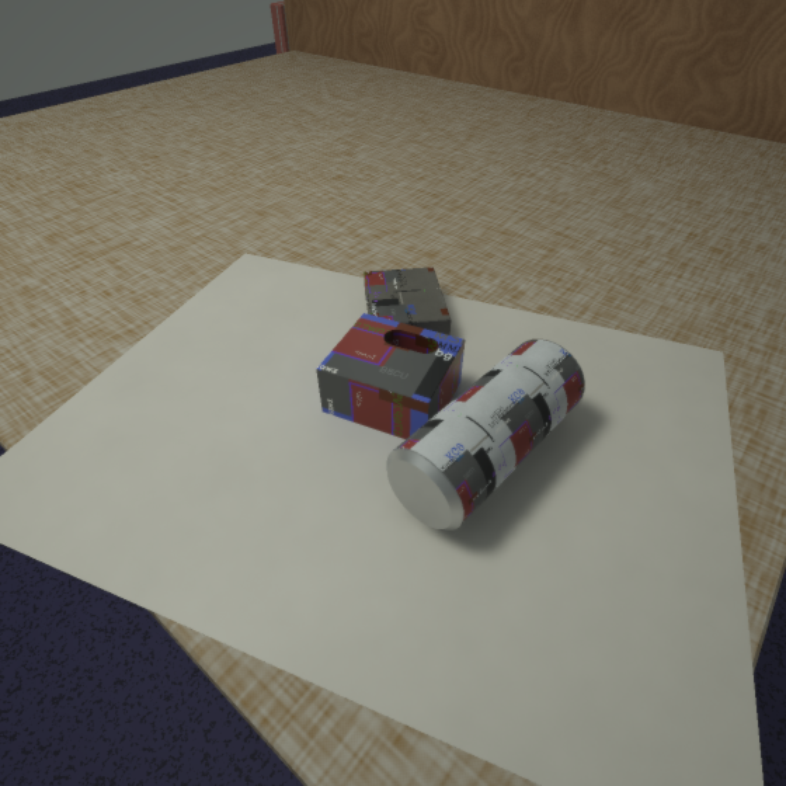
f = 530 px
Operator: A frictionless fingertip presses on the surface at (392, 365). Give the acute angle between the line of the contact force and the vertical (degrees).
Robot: 0 degrees.
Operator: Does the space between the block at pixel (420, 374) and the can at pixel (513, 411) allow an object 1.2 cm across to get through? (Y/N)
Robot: N.
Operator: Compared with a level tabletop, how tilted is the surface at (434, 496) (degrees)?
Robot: 90 degrees.
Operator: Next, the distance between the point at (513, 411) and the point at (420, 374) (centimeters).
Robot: 6.6 cm.
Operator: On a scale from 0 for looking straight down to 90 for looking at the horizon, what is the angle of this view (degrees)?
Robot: 47 degrees.
